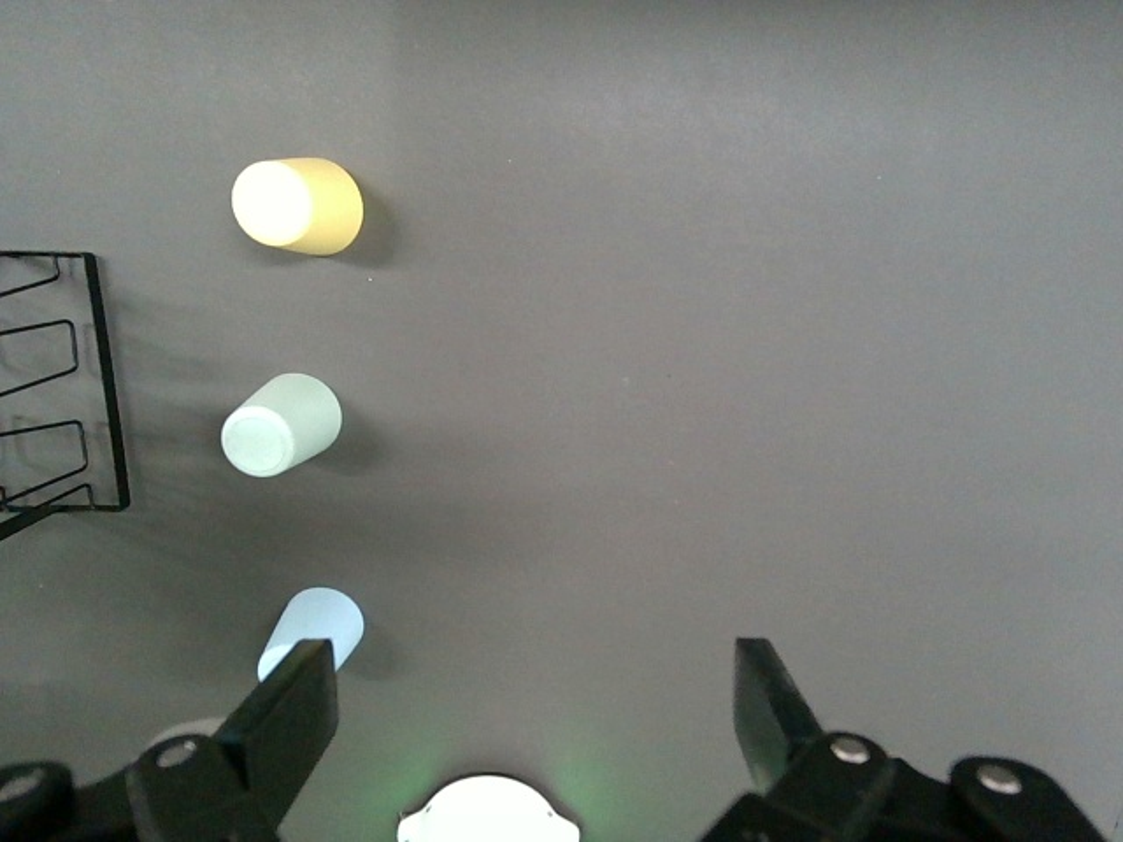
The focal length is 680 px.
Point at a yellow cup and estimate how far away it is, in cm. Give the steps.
Pixel: (293, 202)
Opposite edges: (297, 158), (297, 251)
Span in the image = 251 - 158 = 93 px
Real span ≈ 6.5 cm
Distance from the camera = focal length · real span / span in the image = 680 · 6.5 / 93 = 47.5 cm
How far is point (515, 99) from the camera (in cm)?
52.6
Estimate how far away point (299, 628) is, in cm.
58.6
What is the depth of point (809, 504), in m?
0.621
